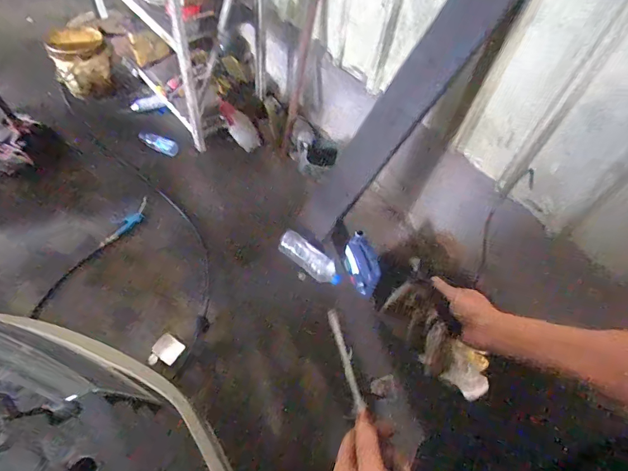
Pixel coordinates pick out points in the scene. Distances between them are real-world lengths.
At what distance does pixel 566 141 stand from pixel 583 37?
0.268 meters

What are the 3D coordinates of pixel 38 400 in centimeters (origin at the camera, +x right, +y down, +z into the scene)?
(-39.6, 23.6, 55.8)

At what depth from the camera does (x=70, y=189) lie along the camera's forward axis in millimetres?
1791

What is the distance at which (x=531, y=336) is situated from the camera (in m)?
0.542

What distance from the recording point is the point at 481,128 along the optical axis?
4.368ft

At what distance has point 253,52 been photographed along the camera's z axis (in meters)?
2.003

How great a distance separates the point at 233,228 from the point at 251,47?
3.174 ft

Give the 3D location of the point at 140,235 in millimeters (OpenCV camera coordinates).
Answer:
(-801, -3, 1782)

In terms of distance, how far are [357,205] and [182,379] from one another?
3.424ft

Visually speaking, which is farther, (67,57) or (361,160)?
(67,57)

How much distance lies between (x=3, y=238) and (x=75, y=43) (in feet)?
3.576

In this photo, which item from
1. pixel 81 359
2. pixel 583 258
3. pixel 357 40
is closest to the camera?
pixel 81 359

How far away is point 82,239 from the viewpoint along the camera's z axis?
1.758 m

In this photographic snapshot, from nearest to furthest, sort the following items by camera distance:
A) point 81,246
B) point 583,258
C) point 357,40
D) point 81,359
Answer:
point 81,359
point 583,258
point 357,40
point 81,246

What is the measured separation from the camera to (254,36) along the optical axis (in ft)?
6.345

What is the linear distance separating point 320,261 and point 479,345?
1.066 metres

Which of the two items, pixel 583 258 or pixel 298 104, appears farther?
pixel 298 104

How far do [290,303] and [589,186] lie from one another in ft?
3.584

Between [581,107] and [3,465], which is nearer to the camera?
[3,465]

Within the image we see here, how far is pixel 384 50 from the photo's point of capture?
4.985ft

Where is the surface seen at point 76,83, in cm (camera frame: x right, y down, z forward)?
(-132.8, -85.1, 212.2)

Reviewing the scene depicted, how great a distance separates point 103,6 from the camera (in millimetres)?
2217

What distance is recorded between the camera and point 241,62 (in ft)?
6.660
